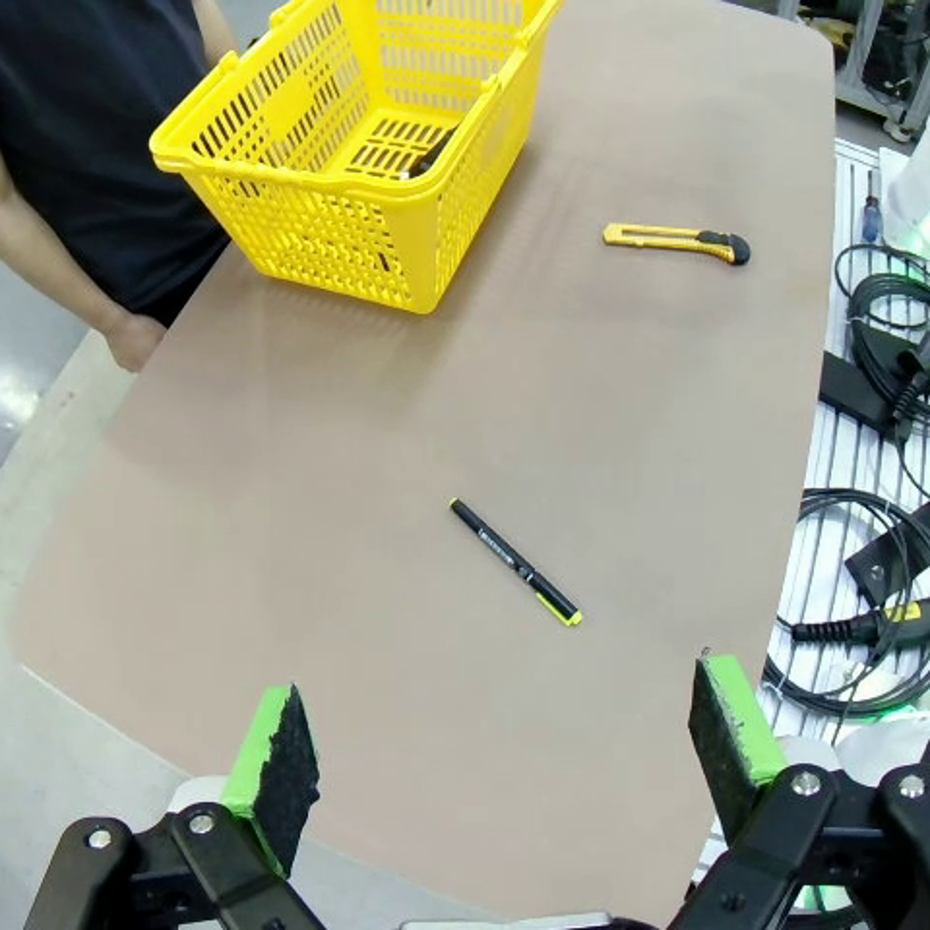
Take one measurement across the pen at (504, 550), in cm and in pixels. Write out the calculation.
Physical span ≈ 13.2 cm
Opposite edges: (453, 499), (577, 622)
Span in pixels = √((577 − 453)² + (622 − 499)²) = 175 px
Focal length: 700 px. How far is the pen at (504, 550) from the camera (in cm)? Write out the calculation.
Distance from the camera = focal length × physical span / span in pixels = 700 × 13.2 / 175 = 52.8 cm
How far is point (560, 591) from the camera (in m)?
0.51
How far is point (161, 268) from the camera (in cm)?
82.1
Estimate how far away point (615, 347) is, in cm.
59.4
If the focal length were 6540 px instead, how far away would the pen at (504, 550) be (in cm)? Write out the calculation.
Distance from the camera = focal length × physical span / span in pixels = 6540 × 13.2 / 175 = 493.3 cm
